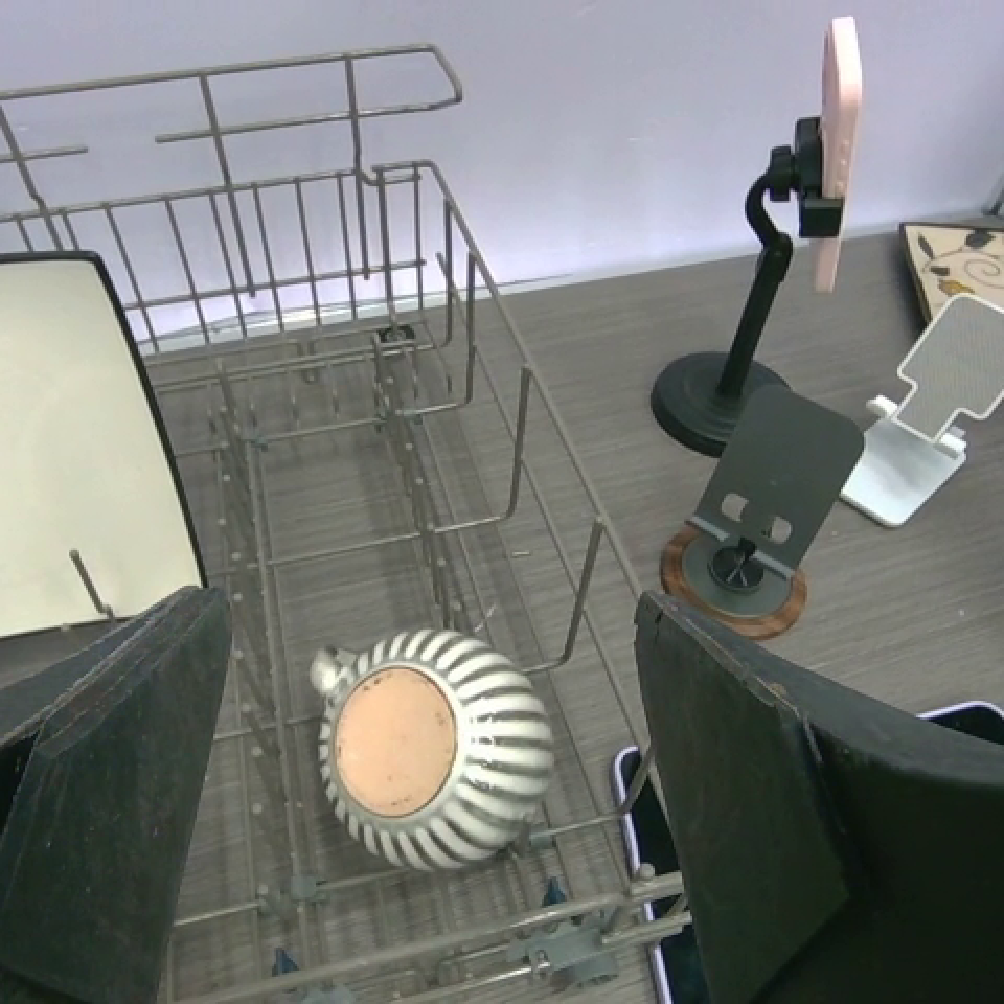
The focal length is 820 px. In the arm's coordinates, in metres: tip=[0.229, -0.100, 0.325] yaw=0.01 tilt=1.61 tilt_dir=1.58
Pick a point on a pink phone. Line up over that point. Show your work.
Pink phone: at (839, 113)
Spot straight below the gripper: (436, 993)
Gap right in the picture ≈ 0.209 m
Gap up in the picture ≈ 0.345 m
Picture right, in the arm's axes = (cos(yaw), sin(yaw)) = (cos(0.01), sin(0.01)) = (1.000, 0.010)
Picture up, in the arm's axes = (-sin(yaw), cos(yaw)) = (-0.010, 1.000)
Move = gap right × picture right + gap up × picture up = 0.209 × (1.000, 0.010) + 0.345 × (-0.010, 1.000) = (0.206, 0.347) m
New position = tip + move = (0.229, -0.100) + (0.206, 0.347) = (0.435, 0.247) m
Length of the move = √(0.206² + 0.347²) = 0.404 m
Lined up before the move (within 0.02 m)? 0.404 ≥ 0.02, so no
